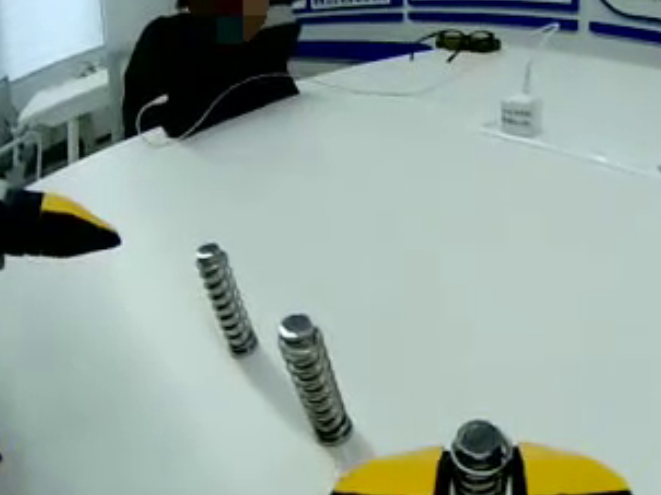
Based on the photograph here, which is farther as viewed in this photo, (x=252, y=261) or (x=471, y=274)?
(x=252, y=261)

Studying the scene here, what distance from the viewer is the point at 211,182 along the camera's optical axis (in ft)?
1.478

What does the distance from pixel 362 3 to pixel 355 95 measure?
2794 mm

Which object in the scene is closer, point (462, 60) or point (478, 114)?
point (478, 114)

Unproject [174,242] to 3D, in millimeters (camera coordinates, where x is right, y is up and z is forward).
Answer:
(-127, 3, 353)

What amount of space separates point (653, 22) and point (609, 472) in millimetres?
2205

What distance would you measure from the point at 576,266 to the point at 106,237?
0.857 feet

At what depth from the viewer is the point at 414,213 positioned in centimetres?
32.4

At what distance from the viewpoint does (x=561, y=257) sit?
9.79 inches

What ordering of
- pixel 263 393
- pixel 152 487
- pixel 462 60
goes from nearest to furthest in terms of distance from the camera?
pixel 152 487, pixel 263 393, pixel 462 60

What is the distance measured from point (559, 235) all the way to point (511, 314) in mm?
87

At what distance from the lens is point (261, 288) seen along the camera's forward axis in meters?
0.279

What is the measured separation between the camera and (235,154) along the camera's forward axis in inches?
20.14

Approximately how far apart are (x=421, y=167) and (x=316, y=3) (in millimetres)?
3625

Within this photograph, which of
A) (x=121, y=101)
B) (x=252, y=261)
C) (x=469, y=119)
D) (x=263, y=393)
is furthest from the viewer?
(x=121, y=101)

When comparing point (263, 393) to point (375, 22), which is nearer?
point (263, 393)

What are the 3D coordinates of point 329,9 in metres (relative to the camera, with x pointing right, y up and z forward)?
(-0.119, 1.864, 3.352)

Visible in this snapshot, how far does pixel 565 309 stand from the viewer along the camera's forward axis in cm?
21.0

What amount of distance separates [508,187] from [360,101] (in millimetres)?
355

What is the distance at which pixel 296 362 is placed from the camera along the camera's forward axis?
6.07 inches

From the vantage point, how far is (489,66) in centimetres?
78.4

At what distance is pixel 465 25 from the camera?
2.395 m

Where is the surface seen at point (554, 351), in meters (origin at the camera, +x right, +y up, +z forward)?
(0.100, -0.049, 0.189)
